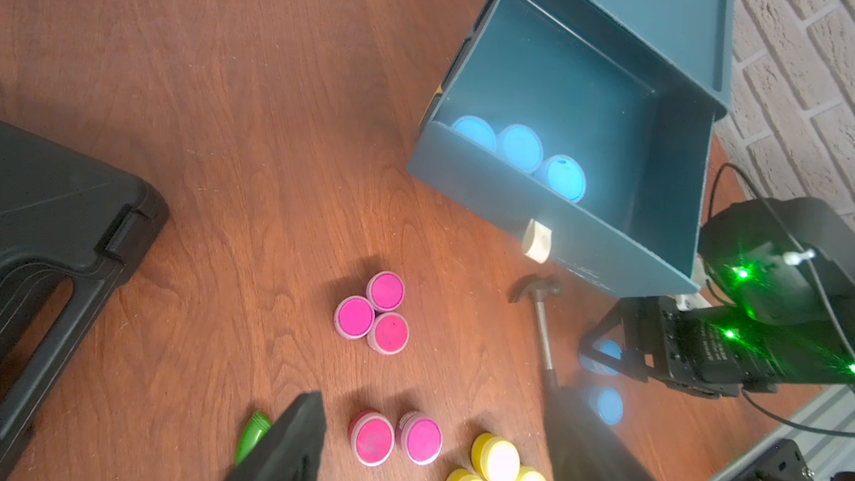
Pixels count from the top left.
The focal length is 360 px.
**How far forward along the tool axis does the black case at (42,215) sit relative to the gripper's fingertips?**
14.2 centimetres

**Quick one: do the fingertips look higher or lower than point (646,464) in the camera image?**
Higher

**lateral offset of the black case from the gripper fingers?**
Left by 25.9 centimetres

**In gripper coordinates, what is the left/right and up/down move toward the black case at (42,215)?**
Left by 25.9 centimetres, then down by 2.8 centimetres

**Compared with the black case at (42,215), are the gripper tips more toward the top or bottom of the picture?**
Bottom

